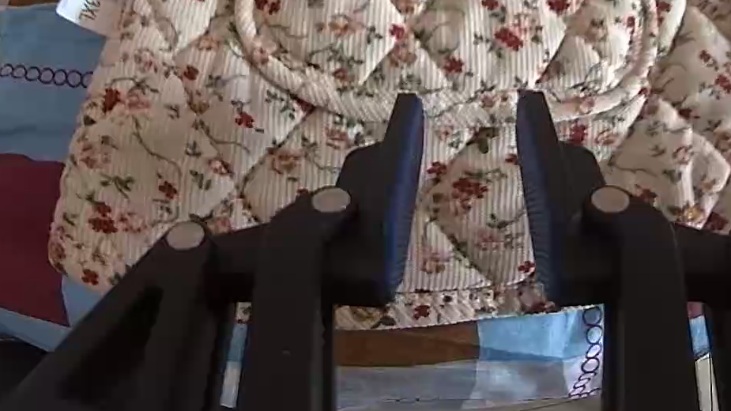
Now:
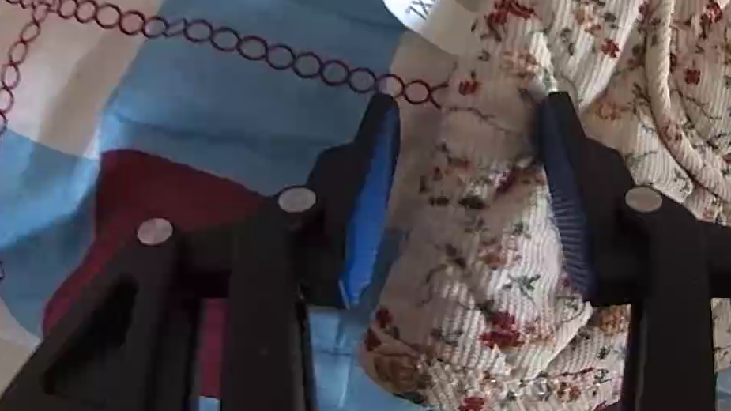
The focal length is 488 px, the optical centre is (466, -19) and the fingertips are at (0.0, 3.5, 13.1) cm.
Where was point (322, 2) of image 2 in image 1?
[60, 36]
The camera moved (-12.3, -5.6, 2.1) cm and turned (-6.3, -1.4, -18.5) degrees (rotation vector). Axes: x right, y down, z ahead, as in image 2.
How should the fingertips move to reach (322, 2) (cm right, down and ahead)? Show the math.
Match in image 1: (60, 36)
Lens distortion: too large to triangulate
Estimated depth ~ 13.8 cm
Right of the camera = (x - centre x) * depth / focal length = (322 - 466) * 13.8 / 488 = -4.1 cm
Down from the camera = (y - centre y) * depth / focal length = (2 - (-19)) * 13.8 / 488 = 0.6 cm
Offset = (right, down, depth) - fingertips = (-4.1, 0.6, 13.8) - (0.0, 3.5, 13.1) = (-4.1, -2.9, 0.7) cm
Would the fingertips close on that exact spot? no
